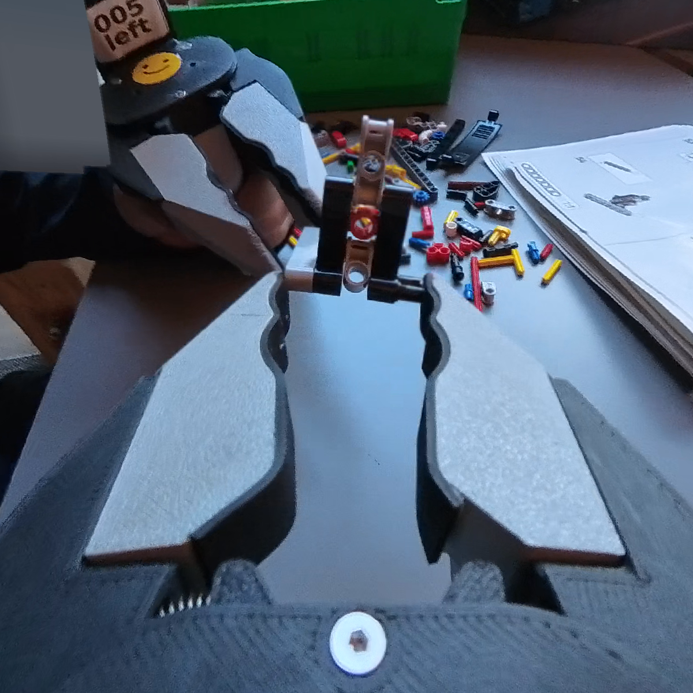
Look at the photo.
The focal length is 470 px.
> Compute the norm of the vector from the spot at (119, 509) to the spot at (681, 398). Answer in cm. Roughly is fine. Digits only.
25
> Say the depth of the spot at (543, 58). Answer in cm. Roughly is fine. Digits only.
54
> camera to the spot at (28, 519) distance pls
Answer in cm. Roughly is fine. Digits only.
7
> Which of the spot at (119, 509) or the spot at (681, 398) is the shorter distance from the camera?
spot at (119, 509)
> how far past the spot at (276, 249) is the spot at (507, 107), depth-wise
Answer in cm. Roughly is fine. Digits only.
17
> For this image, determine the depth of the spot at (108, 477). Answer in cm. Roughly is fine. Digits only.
7
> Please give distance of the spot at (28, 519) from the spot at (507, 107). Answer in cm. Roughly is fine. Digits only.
52
